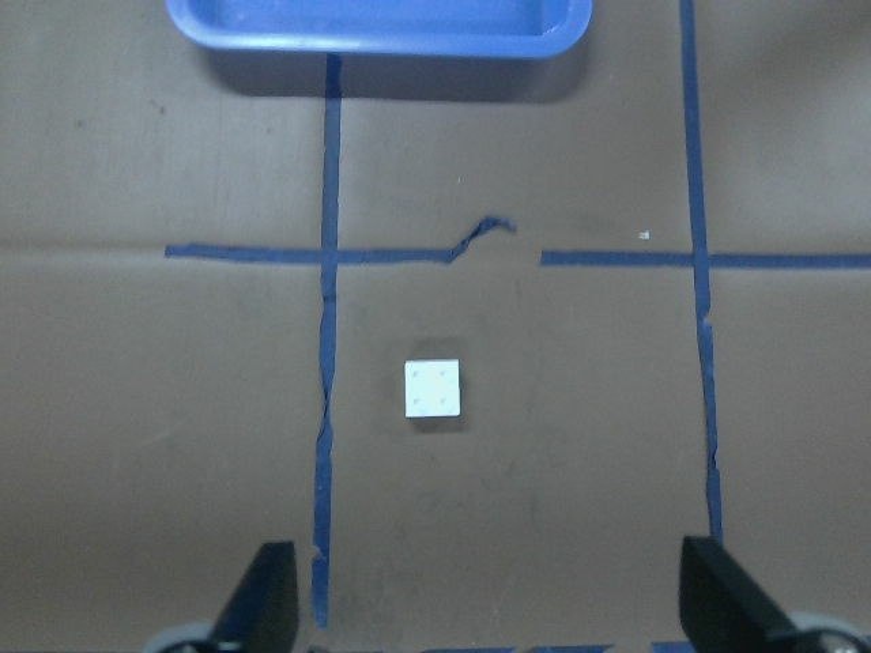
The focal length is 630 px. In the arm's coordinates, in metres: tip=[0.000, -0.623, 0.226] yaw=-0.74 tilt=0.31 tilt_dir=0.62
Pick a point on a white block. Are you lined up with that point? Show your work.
White block: pixel (430, 380)
Spot straight below the gripper: (436, 493)
Gap right in the image: about -0.003 m
Gap up in the image: about 0.066 m
Image right, in the arm's axes = (cos(yaw), sin(yaw)) = (cos(-0.74), sin(-0.74)) = (0.738, -0.674)
Image up, in the arm's axes = (-sin(yaw), cos(yaw)) = (0.674, 0.738)
Move = gap right * image right + gap up * image up = -0.003 * (0.738, -0.674) + 0.066 * (0.674, 0.738) = (0.042, 0.051) m
Target = tip + move = (0.000, -0.623) + (0.042, 0.051) = (0.042, -0.572) m
Distance to move = sqrt(0.042^2 + 0.051^2) = 0.066 m
Lined up (within 0.02 m)? 0.066 >= 0.02, so no
